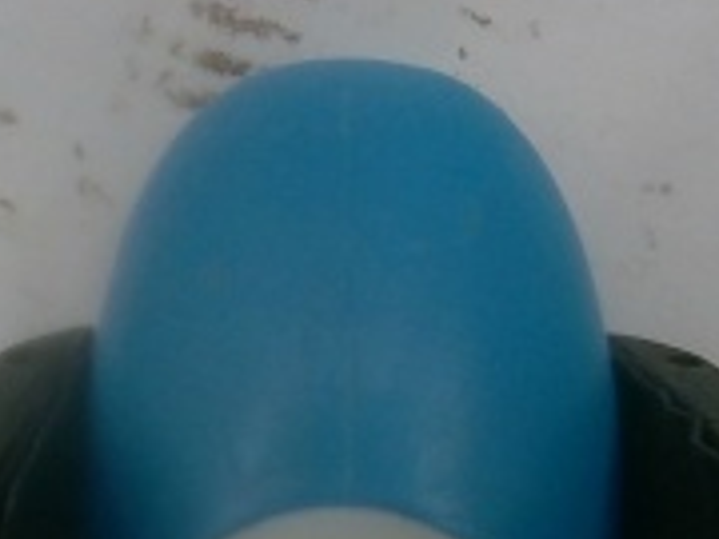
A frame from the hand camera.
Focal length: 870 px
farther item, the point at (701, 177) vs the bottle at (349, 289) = the point at (701, 177)
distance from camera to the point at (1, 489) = 6.7 centimeters
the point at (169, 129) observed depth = 23.0 centimeters
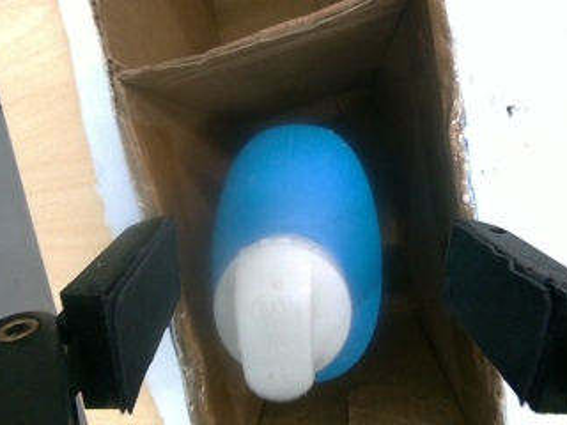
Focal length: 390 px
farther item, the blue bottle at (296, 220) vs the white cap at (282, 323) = the blue bottle
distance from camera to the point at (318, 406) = 17.0 centimeters
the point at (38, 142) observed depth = 32.5 centimeters
